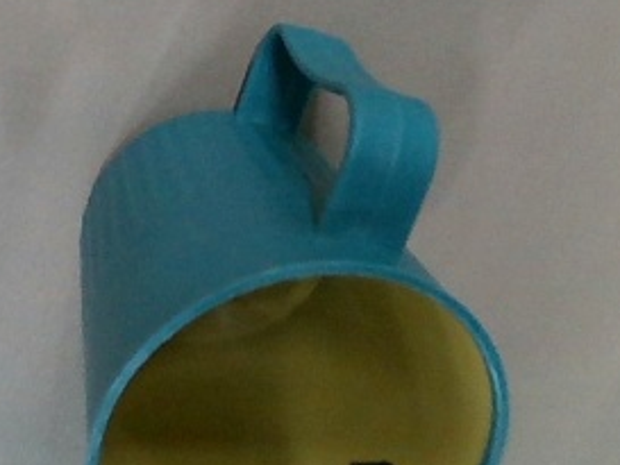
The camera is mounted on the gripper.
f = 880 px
What distance is the spot at [210, 209] from the camera at?
Answer: Depth: 167 millimetres.
I want the depth gap: how far behind the spot at [434, 429] is the spot at [602, 5]?
Answer: The spot at [602, 5] is 57 millimetres farther back.
Taking depth into account, what's the distance between the spot at [543, 225] and the spot at [319, 110]?
Answer: Roughly 82 millimetres in a straight line.
What's the range from the camera to the spot at [543, 225]?
Answer: Depth: 265 millimetres.
How far away from the viewer does the spot at [319, 110] sit?
Answer: It's 221 millimetres away.
How far does the spot at [587, 300] lie from the point of view of this shot?
Answer: About 280 millimetres from the camera.
The spot at [128, 395]: more than 400 millimetres from the lens or not? (yes/no)
Answer: No.
Please give distance of the spot at [434, 429] from the spot at [602, 5].
Answer: 125 millimetres
